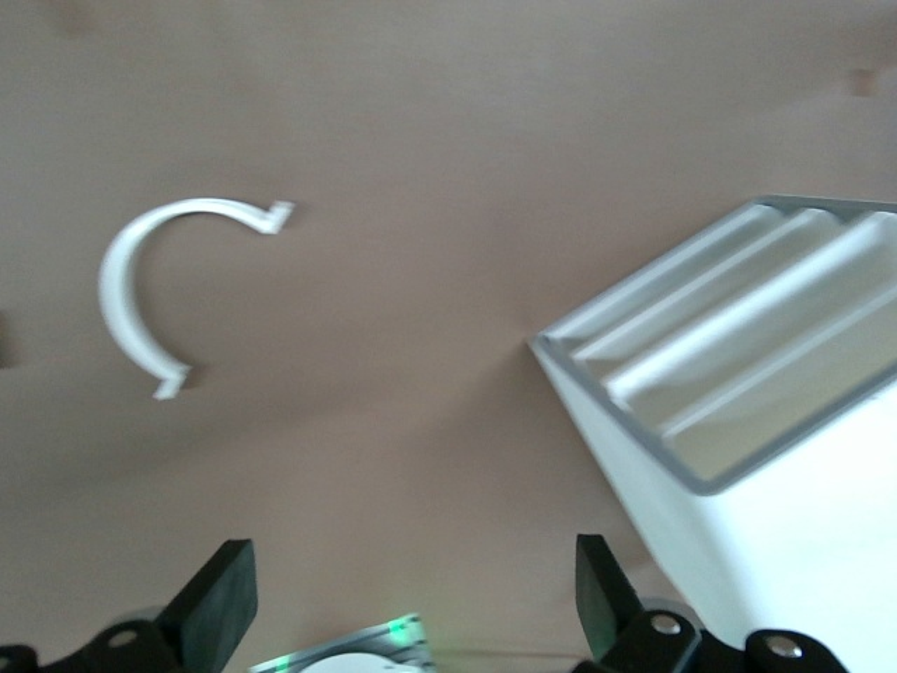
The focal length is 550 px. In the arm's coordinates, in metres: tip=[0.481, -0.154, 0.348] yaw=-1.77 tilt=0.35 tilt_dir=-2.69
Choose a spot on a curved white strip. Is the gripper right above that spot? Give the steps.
Curved white strip: at (118, 288)
Going straight down, the gripper lands at: (356, 276)
Offset right in the picture: about -0.193 m
Offset up in the picture: about 0.006 m (measured in the arm's xy plane; from this camera angle, the point appears below the landing spot)
Picture right, in the arm's axes = (cos(yaw), sin(yaw)) = (cos(-1.77), sin(-1.77)) = (-0.198, -0.980)
Picture up, in the arm's axes = (-sin(yaw), cos(yaw)) = (0.980, -0.198)
Move = offset right * picture right + offset up * picture up = -0.193 * (-0.198, -0.980) + 0.006 * (0.980, -0.198) = (0.044, 0.188) m
New position = tip + move = (0.481, -0.154) + (0.044, 0.188) = (0.525, 0.034) m
Distance to move = sqrt(0.044^2 + 0.188^2) = 0.193 m
Lined up (within 0.02 m)? 0.193 >= 0.02, so no
